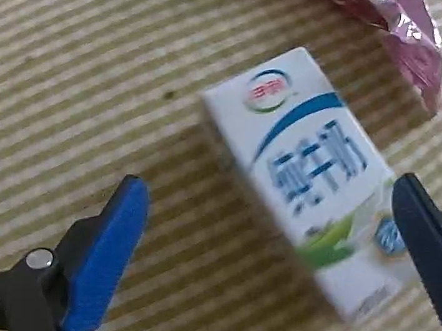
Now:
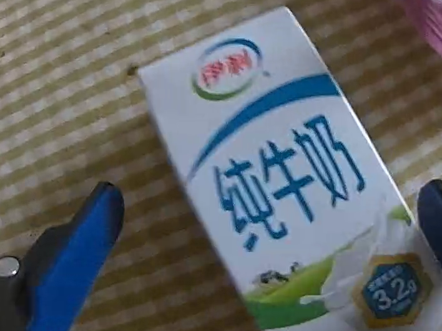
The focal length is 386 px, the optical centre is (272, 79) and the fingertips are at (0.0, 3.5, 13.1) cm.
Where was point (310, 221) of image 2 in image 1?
[334, 191]
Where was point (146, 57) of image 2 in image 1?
[181, 84]
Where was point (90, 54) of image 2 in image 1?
[130, 81]
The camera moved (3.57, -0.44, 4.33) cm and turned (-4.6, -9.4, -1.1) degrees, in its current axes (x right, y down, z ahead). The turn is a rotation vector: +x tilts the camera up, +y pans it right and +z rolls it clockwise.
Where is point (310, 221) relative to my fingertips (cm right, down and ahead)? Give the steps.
Same point in image 1: (334, 191)
Lens distortion: small
With the camera's turn undone = (334, 191) rotated by (4.6, 9.4, 1.1) degrees = (397, 164)
Disparity in x = 397 - 310 = 87 px
Pixels from centre = 397 - 272 = 125 px
Depth = (focal length * move right - pixels from centre * move ahead) / disparity = (386 * 3.57 - 125 * 4.33) / 87 = (1378.02 - 541.25) / 87 = 836.77 / 87 = 9.6 cm
Right of the camera ~ 1.0 cm
Down from the camera ~ 3.8 cm
Offset = (right, down, depth) - fingertips = (1.0, 3.8, 9.6) - (0.0, 3.5, 13.1) = (1.0, 0.3, -3.5) cm
Would closing now pinch that exact spot? maybe
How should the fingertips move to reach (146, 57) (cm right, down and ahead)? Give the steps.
Same point in image 1: (181, 84)
Lens distortion: small
With the camera's turn undone = (181, 84) rotated by (4.6, 9.4, 1.1) degrees = (246, 52)
Disparity in x = 246 - 146 = 100 px
Pixels from centre = 246 - 272 = -26 px
Depth = (focal length * move right - pixels from centre * move ahead) / disparity = (386 * 3.57 - (-26) * 4.33) / 100 = (1378.02 - (-112.58)) / 100 = 1490.6 / 100 = 14.9 cm
Right of the camera ~ -5.1 cm
Down from the camera ~ -0.9 cm
Offset = (right, down, depth) - fingertips = (-5.1, -0.9, 14.9) - (0.0, 3.5, 13.1) = (-5.1, -4.4, 1.8) cm
Would closing now pinch that exact spot? no
